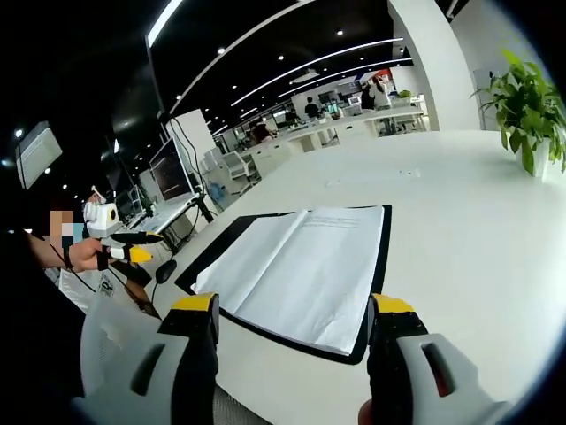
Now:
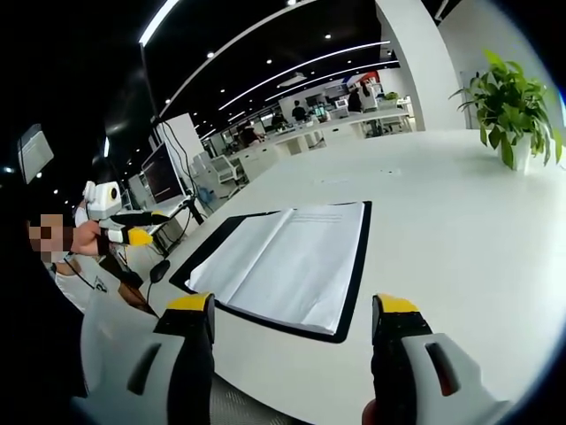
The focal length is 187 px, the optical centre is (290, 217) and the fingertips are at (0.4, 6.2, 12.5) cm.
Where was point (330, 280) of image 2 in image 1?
[348, 295]
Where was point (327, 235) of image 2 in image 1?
[344, 241]
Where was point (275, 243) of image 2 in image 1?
[288, 247]
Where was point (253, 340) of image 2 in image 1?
[262, 355]
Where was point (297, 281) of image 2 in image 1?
[311, 293]
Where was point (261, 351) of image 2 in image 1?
[270, 368]
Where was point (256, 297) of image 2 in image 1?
[266, 308]
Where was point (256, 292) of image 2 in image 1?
[267, 303]
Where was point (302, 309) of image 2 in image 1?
[317, 327]
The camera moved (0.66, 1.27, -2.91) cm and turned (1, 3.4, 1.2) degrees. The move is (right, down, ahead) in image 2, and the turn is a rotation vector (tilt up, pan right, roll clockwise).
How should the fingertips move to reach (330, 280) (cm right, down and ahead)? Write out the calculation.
Match in image 1: (348, 295)
Lens distortion: too large to triangulate
Depth ≈ 25.1 cm
Right of the camera ≈ 5.7 cm
Down from the camera ≈ 9.0 cm
Offset = (right, down, depth) − fingertips = (5.7, 9.0, 25.1) − (0.4, 6.2, 12.5) = (5.3, 2.8, 12.6) cm
Would closing now pinch that exact spot? no
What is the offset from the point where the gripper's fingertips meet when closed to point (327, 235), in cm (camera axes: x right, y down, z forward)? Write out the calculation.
Match in image 1: (344, 241)
Lens distortion: small
With the camera's turn undone = (344, 241) rotated by (-1, -3.4, -1.2) degrees = (333, 243)
Parallax in y = 243 − 235 = 8 px, too small to triangulate
Depth ≈ 34.9 cm
Right of the camera = (x − centre x) × depth / focal length = (327 − 290) × 34.9 / 187 = 6.9 cm
Down from the camera = (y − centre y) × depth / focal length = (235 − 217) × 34.9 / 187 = 3.4 cm
Offset = (right, down, depth) − fingertips = (6.9, 3.4, 34.9) − (0.4, 6.2, 12.5) = (6.5, -2.8, 22.4) cm
Would closing now pinch that exact spot? no
